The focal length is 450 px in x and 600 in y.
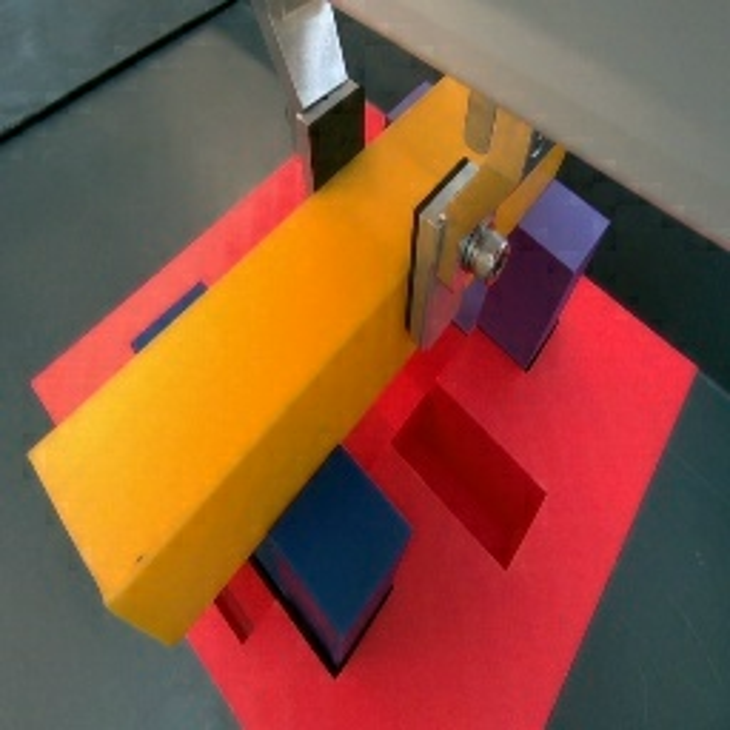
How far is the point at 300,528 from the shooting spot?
0.415 ft

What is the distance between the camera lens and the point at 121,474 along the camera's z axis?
0.310 feet

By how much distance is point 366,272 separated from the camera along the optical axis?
120mm

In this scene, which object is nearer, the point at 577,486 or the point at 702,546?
the point at 577,486

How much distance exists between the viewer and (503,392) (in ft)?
0.697

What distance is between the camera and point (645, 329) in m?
0.231

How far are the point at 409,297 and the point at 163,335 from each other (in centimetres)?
6.6

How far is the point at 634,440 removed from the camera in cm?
20.5

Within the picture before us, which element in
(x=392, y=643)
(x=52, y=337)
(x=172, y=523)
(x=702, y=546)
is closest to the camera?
(x=172, y=523)

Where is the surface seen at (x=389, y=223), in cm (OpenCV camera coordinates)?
(0.9, -3.0, 12.8)

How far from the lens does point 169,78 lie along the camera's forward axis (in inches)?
15.09

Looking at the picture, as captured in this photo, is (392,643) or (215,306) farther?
(392,643)

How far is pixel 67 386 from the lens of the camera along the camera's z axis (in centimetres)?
20.2

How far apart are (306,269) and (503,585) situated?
0.125 m

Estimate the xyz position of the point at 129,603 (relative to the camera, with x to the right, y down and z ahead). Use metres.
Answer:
(-0.045, 0.036, 0.088)

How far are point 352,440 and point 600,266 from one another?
21.0cm

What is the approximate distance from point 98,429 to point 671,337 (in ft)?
1.082

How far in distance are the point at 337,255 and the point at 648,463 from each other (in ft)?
0.550

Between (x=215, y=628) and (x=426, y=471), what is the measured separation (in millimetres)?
121

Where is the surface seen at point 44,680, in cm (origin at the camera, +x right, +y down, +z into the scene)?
(-14.3, 10.9, 20.2)

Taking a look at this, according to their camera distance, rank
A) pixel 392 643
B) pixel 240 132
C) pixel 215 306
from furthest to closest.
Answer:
pixel 240 132
pixel 392 643
pixel 215 306

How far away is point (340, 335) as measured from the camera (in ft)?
0.365

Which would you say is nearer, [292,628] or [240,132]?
[292,628]
